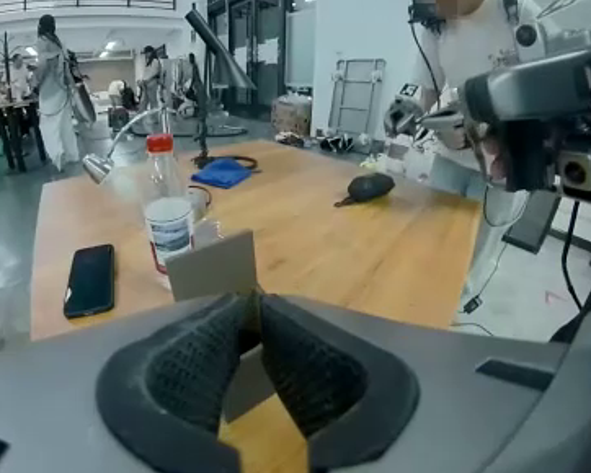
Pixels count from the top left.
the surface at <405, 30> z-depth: 202.4 centimeters
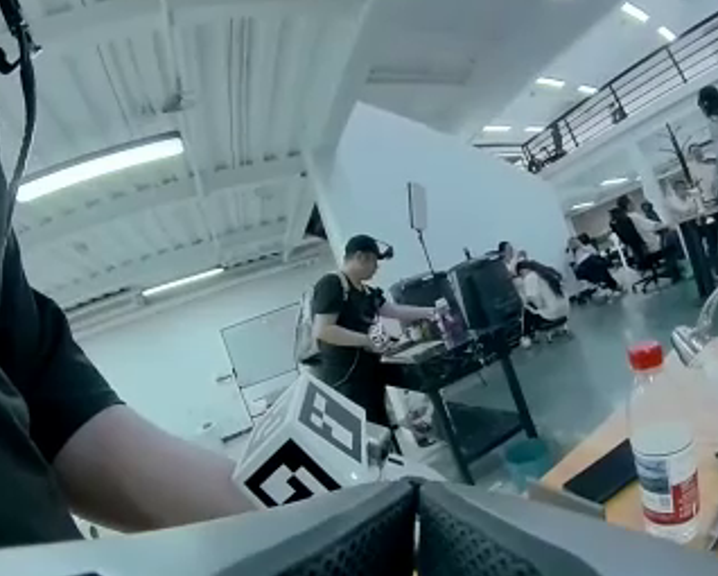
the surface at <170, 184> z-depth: 321.0 centimeters
